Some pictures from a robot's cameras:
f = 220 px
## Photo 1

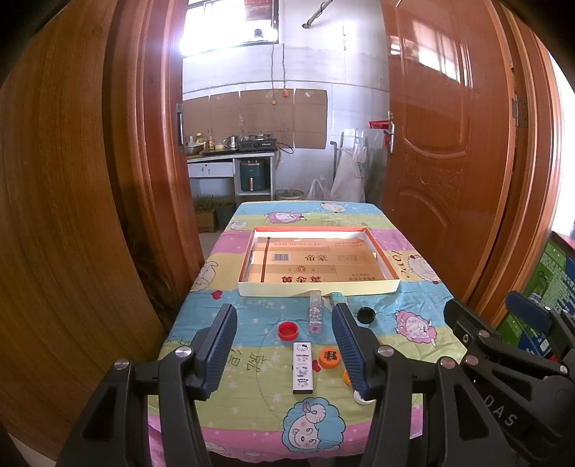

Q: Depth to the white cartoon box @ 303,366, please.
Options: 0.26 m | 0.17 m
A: 0.26 m
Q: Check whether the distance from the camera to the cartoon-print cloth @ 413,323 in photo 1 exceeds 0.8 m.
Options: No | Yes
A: No
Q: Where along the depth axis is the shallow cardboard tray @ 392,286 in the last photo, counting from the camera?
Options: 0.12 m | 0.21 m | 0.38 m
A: 0.38 m
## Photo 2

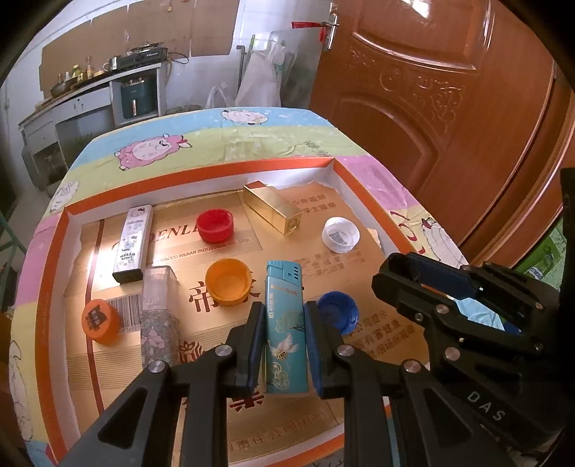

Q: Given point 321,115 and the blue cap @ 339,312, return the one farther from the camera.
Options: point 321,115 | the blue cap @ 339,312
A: point 321,115
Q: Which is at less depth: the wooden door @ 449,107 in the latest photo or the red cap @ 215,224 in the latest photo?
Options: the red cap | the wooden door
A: the red cap
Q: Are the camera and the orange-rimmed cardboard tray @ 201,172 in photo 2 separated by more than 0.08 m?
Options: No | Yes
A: Yes
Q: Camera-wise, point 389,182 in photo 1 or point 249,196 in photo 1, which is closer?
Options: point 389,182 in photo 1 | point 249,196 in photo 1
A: point 389,182 in photo 1
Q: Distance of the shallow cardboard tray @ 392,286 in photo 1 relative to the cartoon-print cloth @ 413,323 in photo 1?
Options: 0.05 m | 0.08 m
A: 0.08 m
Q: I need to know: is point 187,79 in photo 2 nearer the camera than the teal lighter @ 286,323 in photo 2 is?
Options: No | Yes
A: No
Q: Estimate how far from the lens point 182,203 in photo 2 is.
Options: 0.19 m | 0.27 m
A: 0.19 m
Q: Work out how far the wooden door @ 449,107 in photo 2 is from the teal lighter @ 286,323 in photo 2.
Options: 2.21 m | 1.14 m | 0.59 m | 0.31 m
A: 0.59 m
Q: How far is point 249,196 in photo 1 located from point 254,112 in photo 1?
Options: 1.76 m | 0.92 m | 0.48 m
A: 0.92 m
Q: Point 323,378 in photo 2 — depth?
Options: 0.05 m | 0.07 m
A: 0.07 m
